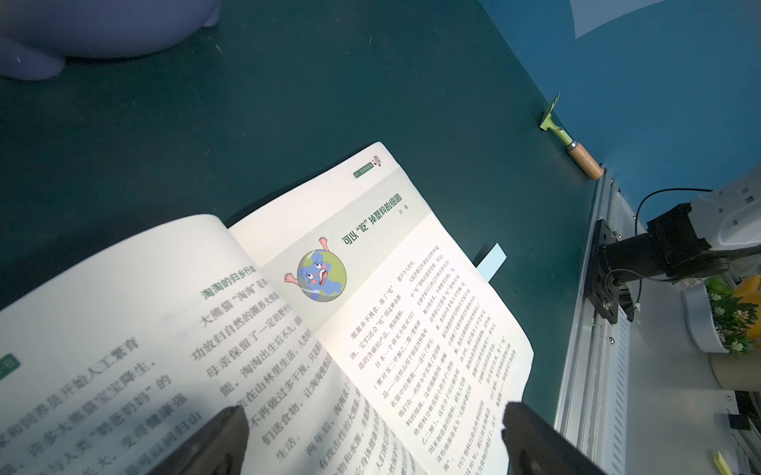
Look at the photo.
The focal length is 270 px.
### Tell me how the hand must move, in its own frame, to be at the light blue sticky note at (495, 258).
right: 12.7 centimetres; down: 5.1 centimetres; forward: 18.7 centimetres

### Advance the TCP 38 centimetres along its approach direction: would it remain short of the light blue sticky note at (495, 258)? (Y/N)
N

